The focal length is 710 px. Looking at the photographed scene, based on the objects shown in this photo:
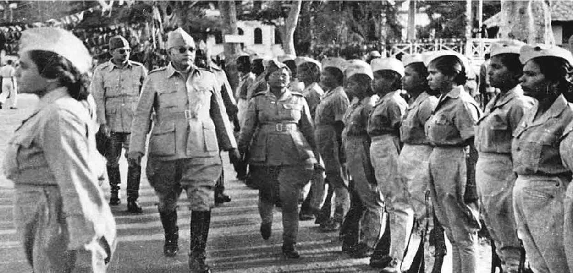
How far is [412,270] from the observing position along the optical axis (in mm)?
5688

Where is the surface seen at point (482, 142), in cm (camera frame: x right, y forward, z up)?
(130, 473, -4)

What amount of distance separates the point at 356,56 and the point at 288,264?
55.6 feet

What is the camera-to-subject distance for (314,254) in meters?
6.54

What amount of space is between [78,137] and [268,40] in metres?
30.4

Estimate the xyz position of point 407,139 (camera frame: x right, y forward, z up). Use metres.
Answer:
(0.93, 5.45, -0.02)

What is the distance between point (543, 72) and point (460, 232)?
1382 mm

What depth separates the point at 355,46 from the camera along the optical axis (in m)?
24.1

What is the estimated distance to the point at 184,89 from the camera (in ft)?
20.0

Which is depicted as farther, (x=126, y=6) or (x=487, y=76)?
(x=126, y=6)

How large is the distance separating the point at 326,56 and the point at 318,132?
52.4ft

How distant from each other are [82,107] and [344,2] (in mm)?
26860

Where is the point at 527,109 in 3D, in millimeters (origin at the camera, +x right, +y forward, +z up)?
(1545, 4570, 172)

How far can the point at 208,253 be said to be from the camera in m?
6.58

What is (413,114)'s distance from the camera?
5.45m

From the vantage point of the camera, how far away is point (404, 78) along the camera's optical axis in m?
5.85

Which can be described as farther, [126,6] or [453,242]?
[126,6]

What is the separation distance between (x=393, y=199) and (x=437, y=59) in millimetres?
1282

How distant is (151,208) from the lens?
8547 millimetres

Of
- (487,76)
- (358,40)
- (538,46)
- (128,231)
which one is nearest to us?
(538,46)

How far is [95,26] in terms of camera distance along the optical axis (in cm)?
1434

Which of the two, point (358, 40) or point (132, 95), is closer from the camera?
point (132, 95)

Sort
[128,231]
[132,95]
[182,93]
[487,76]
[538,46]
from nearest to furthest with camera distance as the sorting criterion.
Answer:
[538,46] < [487,76] < [182,93] < [128,231] < [132,95]
